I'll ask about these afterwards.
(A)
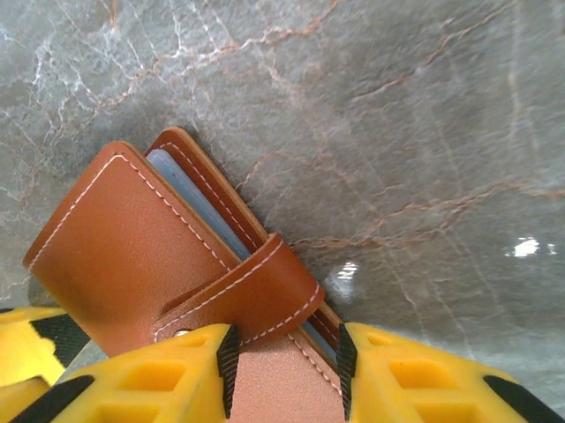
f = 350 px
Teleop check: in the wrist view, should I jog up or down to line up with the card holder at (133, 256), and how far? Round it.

0.02 m up.

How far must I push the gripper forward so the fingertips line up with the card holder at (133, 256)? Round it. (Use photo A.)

0.01 m.

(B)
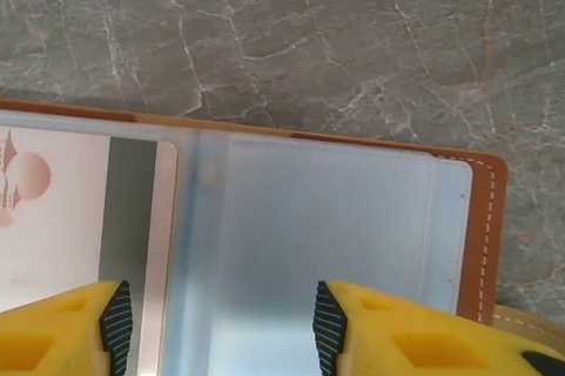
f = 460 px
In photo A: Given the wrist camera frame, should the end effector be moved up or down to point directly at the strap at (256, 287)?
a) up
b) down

a

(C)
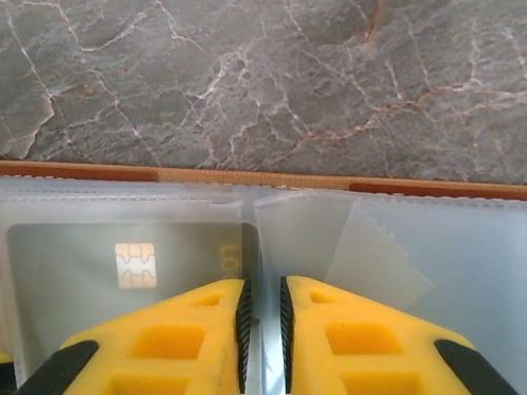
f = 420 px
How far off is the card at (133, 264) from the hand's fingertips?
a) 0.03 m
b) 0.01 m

a

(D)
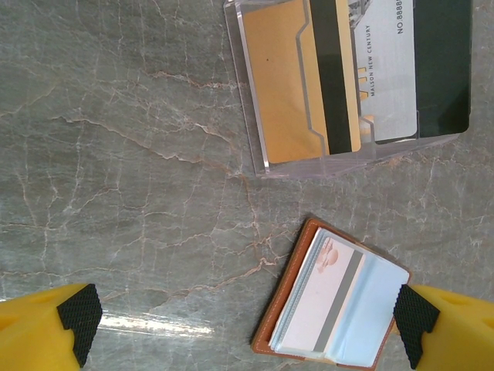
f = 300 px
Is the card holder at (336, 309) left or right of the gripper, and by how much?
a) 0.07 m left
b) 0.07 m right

b

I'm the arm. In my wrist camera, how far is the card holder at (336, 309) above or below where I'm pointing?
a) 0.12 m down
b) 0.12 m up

a

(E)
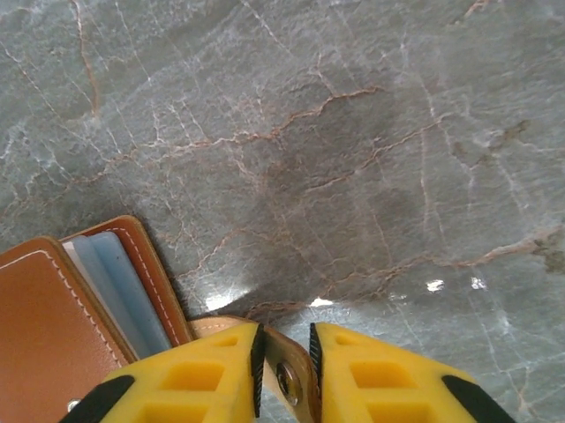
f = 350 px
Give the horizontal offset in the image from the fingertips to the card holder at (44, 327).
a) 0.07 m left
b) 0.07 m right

a

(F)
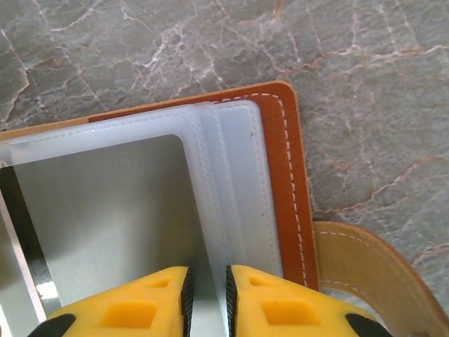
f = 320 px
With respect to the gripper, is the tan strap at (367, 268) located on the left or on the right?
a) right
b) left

a

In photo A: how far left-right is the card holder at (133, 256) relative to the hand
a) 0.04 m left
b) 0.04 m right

a

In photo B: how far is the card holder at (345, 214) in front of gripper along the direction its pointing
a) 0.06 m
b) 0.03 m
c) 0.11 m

b

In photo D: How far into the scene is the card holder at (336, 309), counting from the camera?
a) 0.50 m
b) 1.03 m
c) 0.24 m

c

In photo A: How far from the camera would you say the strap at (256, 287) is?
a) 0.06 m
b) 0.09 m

b

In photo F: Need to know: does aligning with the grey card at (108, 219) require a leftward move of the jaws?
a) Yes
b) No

a

